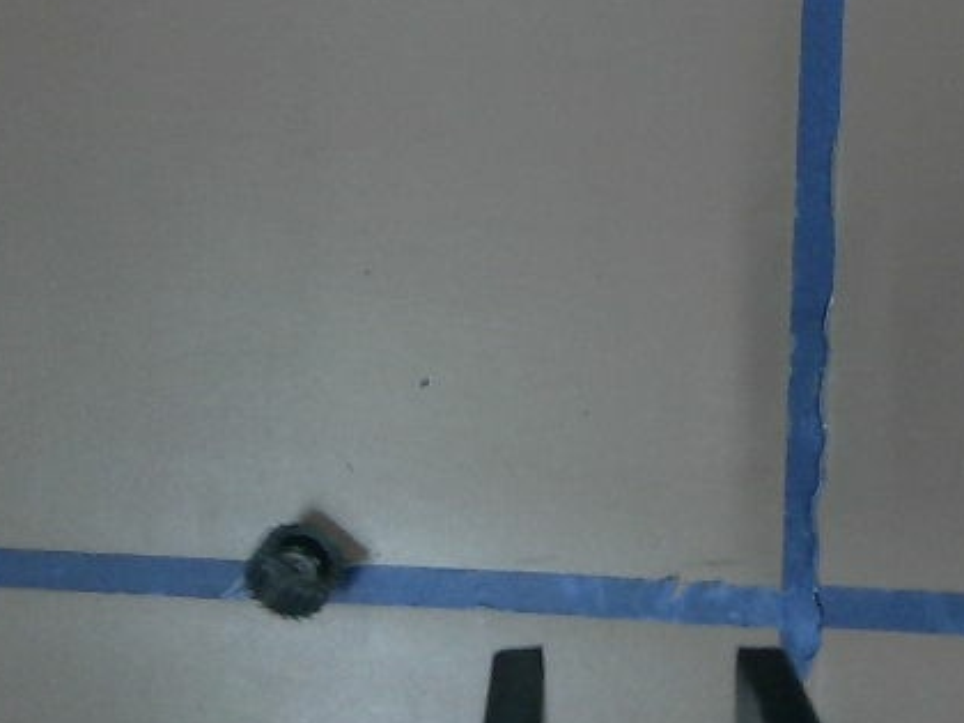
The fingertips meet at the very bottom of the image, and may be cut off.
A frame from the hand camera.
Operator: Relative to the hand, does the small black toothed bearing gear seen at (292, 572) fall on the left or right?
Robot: left
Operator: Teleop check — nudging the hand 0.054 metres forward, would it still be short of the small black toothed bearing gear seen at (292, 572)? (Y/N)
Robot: Y.
